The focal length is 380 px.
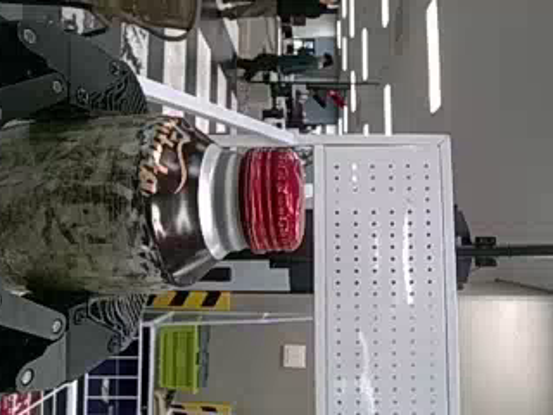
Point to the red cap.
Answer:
(273, 201)

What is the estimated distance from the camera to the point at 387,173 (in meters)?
0.518

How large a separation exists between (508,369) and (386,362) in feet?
6.528

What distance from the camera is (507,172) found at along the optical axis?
2631mm

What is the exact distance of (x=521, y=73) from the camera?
8.266 ft

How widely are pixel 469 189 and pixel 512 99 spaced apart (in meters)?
0.834

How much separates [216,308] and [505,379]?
5.331 ft

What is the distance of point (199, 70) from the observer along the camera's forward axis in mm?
4365

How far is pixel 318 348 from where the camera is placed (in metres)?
0.506

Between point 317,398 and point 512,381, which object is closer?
point 317,398

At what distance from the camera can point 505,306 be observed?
6.669 feet

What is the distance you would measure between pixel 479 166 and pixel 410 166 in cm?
291.5

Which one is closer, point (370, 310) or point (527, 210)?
point (370, 310)

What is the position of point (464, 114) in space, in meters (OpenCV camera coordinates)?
(1.701, -0.840, 3.333)

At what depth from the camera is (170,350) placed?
1837mm

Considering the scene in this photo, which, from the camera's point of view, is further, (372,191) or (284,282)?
(284,282)

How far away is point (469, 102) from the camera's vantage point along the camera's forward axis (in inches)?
127.74

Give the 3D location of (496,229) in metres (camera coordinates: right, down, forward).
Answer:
(1.638, 0.160, 2.726)
